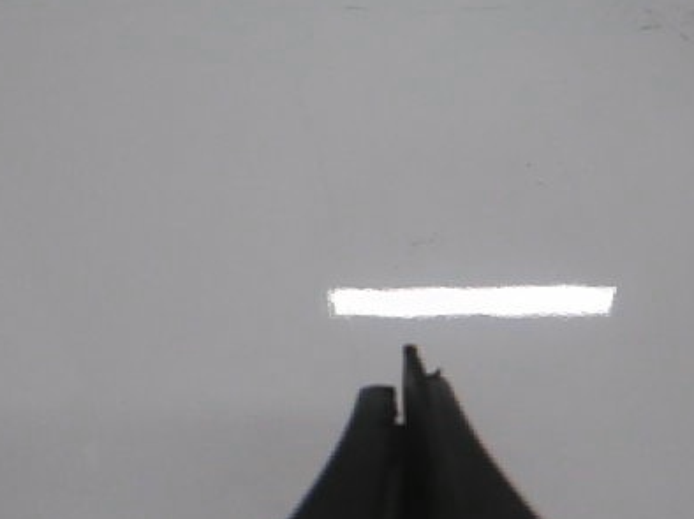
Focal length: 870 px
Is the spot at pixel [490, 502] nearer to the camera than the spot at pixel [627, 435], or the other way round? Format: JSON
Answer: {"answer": "spot at pixel [490, 502]"}
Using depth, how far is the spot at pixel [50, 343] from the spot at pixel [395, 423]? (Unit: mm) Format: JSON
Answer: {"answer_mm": 275}
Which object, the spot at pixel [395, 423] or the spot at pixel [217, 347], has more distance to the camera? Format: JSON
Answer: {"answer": "spot at pixel [217, 347]"}
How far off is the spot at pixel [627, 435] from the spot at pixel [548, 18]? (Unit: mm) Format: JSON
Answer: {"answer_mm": 169}
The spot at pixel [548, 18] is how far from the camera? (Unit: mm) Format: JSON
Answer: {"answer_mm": 350}
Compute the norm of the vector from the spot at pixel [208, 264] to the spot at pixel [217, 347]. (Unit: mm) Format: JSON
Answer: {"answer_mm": 33}
